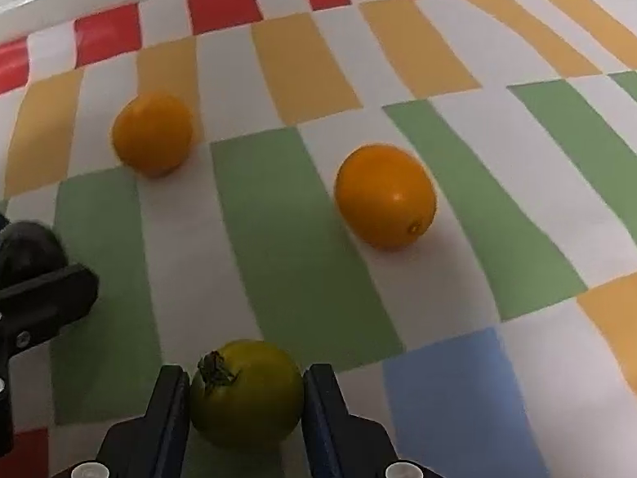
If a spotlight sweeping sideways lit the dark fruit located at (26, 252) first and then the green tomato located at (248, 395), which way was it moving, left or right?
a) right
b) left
a)
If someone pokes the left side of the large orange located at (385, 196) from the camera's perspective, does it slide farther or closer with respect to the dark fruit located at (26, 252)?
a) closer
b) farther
b)
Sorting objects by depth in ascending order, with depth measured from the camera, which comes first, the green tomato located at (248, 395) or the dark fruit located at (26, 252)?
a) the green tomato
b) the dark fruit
a)
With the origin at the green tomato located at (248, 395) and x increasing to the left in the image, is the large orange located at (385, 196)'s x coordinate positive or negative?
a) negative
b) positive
a)
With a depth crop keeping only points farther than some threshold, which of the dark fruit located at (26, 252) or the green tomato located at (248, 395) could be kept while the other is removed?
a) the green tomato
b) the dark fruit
b)
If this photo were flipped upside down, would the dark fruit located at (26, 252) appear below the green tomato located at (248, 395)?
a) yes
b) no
a)
